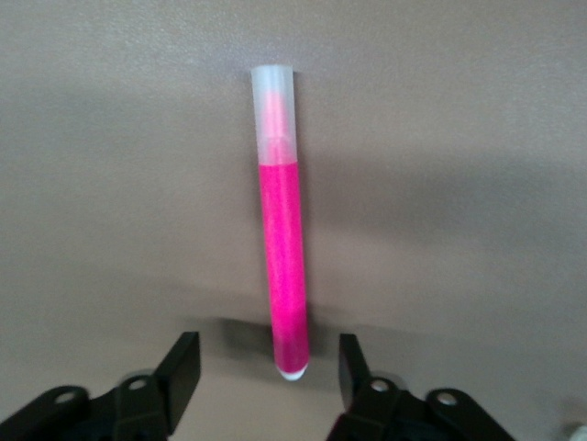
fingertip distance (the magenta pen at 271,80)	116 millimeters
